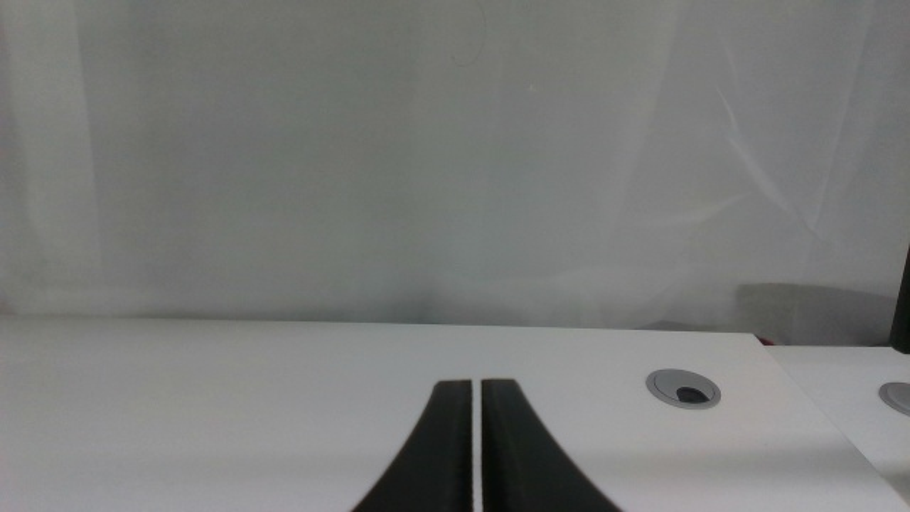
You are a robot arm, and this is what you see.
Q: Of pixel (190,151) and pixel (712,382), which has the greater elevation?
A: It's pixel (190,151).
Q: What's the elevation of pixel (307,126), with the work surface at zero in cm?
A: It's 17.7 cm up.
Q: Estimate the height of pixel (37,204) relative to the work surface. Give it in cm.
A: It's 10.1 cm up.
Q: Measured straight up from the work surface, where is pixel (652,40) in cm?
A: Its height is 26.0 cm.
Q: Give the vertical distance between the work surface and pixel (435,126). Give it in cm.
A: It's 18.1 cm up.
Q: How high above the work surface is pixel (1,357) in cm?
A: It's 0.0 cm up.
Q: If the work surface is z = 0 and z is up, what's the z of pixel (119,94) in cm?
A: Its height is 19.7 cm.
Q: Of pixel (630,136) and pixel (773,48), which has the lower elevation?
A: Pixel (630,136) is lower.
